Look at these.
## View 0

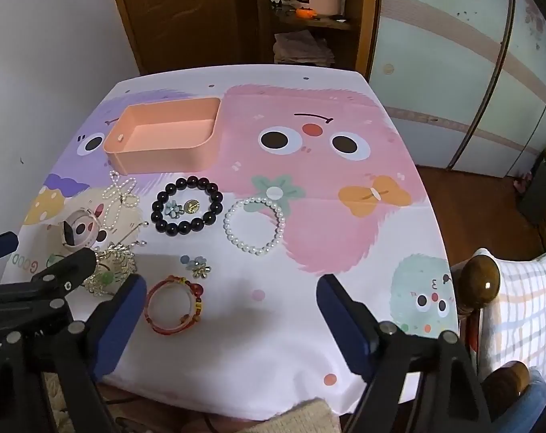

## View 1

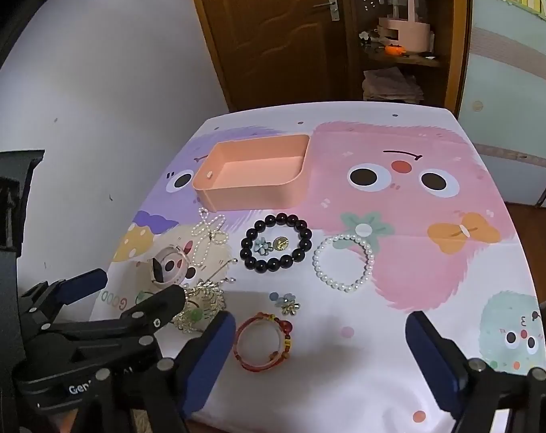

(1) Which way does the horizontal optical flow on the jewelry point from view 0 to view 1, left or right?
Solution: right
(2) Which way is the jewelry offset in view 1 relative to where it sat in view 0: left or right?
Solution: right
